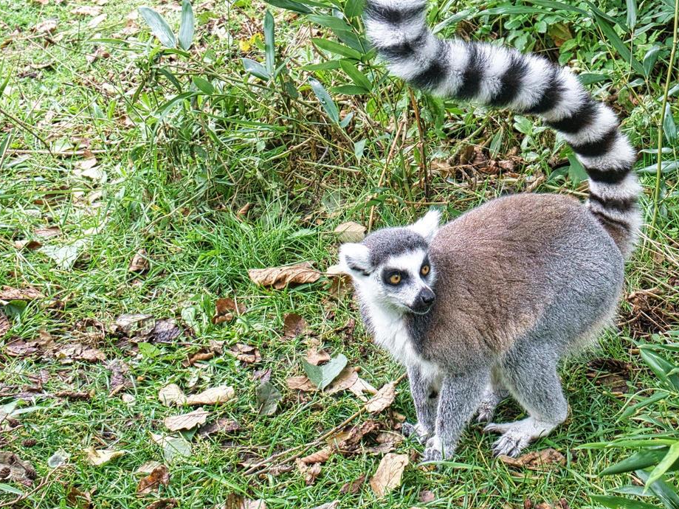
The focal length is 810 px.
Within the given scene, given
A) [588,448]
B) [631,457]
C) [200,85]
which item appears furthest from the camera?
[200,85]

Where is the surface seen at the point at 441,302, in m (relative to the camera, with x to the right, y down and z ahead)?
(0.37, 0.17, 2.87)

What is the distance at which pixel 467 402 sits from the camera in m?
2.86

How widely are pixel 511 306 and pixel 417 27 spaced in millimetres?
1043

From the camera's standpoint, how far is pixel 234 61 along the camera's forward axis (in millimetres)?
4310

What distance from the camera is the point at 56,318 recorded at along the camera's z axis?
3563 millimetres

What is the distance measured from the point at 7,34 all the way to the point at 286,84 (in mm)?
2766

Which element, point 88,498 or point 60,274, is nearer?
point 88,498

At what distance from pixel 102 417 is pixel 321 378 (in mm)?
844

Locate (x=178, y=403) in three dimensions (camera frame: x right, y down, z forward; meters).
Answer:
(-0.62, 0.58, 3.16)

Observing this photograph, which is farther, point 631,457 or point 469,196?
point 469,196

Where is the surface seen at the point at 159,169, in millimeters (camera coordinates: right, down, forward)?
(-897, -425, 4030)

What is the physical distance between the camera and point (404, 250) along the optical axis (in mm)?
2754

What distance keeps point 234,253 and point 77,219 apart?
0.88 metres

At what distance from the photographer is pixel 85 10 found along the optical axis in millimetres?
5673

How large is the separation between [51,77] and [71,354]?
2324mm

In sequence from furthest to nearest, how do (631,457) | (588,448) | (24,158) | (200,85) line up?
(24,158) > (200,85) > (588,448) > (631,457)

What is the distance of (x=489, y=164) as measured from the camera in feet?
13.3

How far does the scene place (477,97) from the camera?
8.99 feet

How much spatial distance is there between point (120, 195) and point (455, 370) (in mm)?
2051

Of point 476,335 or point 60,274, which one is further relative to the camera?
point 60,274

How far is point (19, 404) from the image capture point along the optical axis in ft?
10.3

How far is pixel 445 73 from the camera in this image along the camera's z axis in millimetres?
2618
